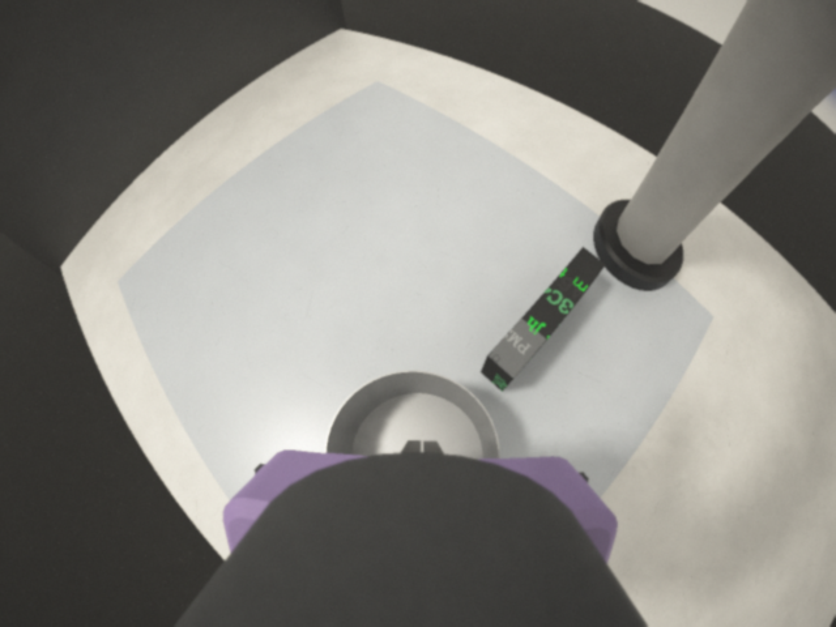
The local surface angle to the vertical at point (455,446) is 90°.
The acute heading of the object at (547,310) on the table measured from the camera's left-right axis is 45°.
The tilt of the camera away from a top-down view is 23°.
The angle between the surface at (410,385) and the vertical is 5°.
